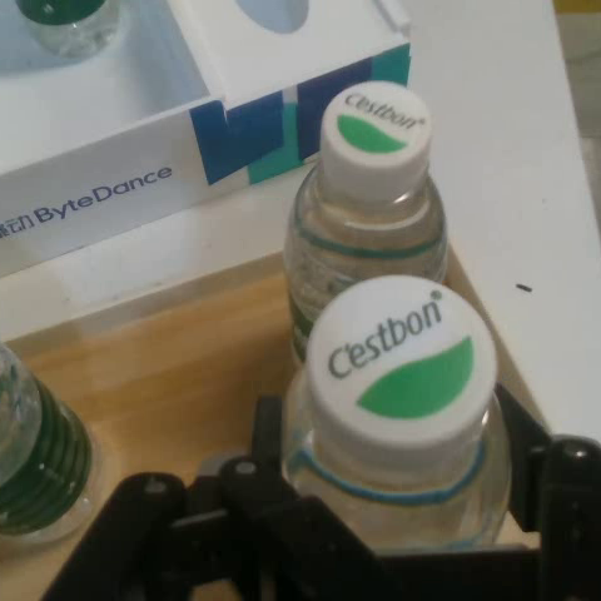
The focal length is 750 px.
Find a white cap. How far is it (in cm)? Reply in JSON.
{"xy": [376, 124], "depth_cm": 21.8}
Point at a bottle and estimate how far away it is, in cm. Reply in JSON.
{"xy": [368, 215], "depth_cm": 23.5}
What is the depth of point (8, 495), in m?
0.28
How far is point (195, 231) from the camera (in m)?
0.43
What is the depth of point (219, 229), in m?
0.43
